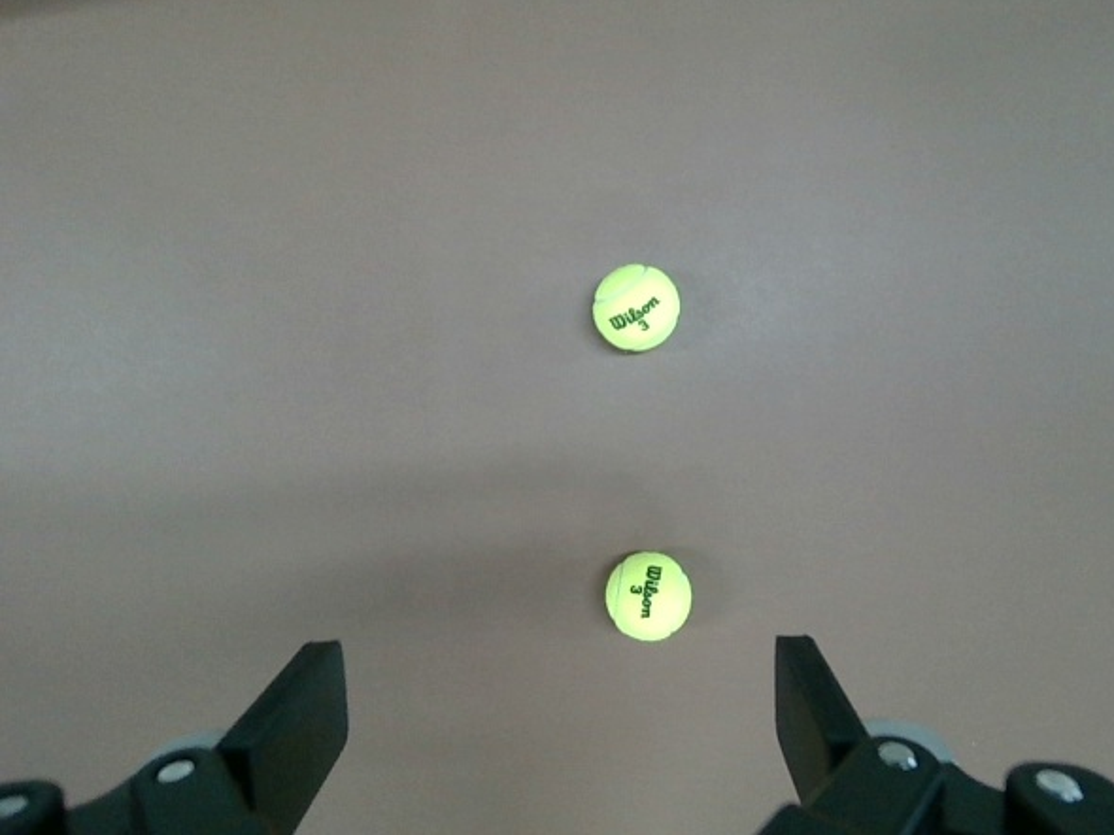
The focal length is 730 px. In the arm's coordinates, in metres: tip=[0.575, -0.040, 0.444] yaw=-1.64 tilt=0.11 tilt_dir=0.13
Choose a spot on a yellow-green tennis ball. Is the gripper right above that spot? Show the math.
Yellow-green tennis ball: pixel (648, 594)
Spot straight below the gripper: (603, 448)
Error right in the picture ≈ 0.035 m
Error up in the picture ≈ -0.107 m
Picture right, in the arm's axes = (cos(yaw), sin(yaw)) = (cos(-1.64), sin(-1.64)) = (-0.069, -0.998)
Picture up, in the arm's axes = (-sin(yaw), cos(yaw)) = (0.998, -0.069)
Move = error right × picture right + error up × picture up = 0.035 × (-0.069, -0.998) + (-0.107) × (0.998, -0.069) = (-0.109, -0.028) m
New position = tip + move = (0.575, -0.040) + (-0.109, -0.028) = (0.466, -0.068) m
Distance to move = √((-0.109)² + (-0.028)²) = 0.113 m
Lined up (within 0.02 m)? 0.113 ≥ 0.02, so no
